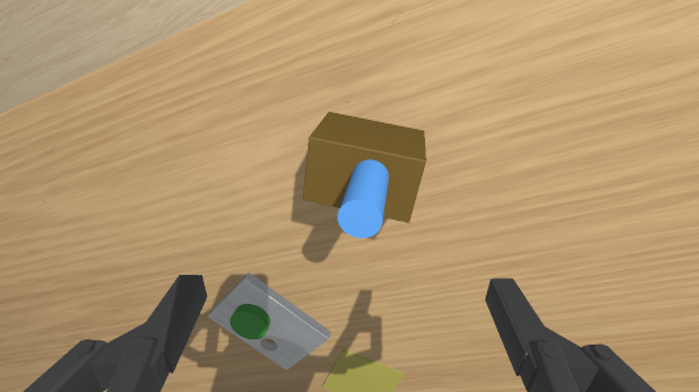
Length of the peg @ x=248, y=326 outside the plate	10 millimeters
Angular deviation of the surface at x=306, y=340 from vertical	90 degrees
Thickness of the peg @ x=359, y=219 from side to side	21 millimeters
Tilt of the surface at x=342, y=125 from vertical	0 degrees
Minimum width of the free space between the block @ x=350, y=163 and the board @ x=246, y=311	132 millimeters
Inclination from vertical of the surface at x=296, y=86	90 degrees
